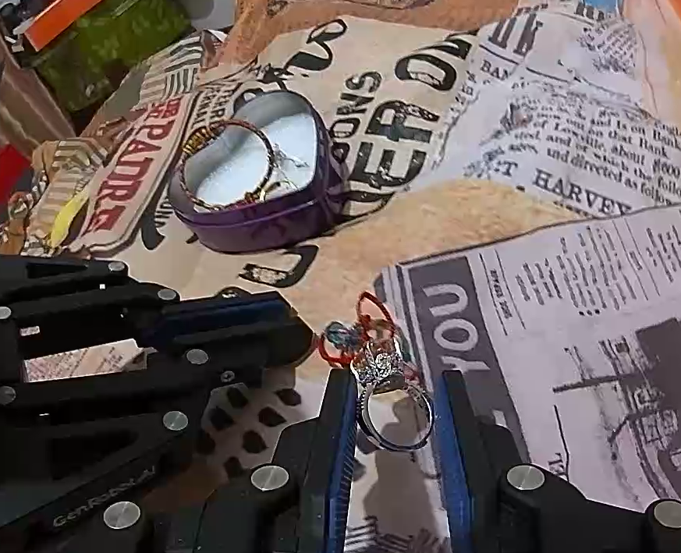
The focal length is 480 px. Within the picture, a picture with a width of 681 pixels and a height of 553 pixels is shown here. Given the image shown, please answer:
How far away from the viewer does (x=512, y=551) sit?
0.208 ft

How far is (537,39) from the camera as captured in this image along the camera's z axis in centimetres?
30.2

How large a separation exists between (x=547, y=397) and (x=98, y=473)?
13.3 centimetres

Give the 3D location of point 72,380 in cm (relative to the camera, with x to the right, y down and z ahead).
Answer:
(-7.5, 2.9, 11.8)

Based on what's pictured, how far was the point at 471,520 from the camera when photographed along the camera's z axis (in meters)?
0.070

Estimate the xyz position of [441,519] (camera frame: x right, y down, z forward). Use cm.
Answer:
(2.7, 6.9, 12.3)

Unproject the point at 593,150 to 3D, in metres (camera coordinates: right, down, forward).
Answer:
(0.124, -0.063, 0.209)

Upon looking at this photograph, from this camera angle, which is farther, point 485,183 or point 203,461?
point 485,183

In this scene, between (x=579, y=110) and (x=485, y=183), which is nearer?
(x=485, y=183)

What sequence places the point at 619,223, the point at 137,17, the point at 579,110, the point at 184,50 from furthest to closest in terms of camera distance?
the point at 137,17 > the point at 184,50 > the point at 579,110 > the point at 619,223

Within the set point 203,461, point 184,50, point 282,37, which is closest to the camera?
point 203,461

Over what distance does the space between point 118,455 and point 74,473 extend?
0.042 feet

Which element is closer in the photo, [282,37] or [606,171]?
[606,171]

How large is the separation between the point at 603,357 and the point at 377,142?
18.1 cm

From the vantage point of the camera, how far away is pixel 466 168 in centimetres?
21.5

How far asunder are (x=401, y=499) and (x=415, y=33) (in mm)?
355

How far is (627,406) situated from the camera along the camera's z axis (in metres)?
0.138

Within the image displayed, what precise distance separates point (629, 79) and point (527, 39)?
0.264 ft

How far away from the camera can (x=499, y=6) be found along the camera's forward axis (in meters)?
0.390

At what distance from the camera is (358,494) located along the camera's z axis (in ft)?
0.440

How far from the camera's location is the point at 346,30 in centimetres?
37.8

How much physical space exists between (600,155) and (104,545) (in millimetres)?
243

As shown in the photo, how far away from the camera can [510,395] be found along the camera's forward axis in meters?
0.145
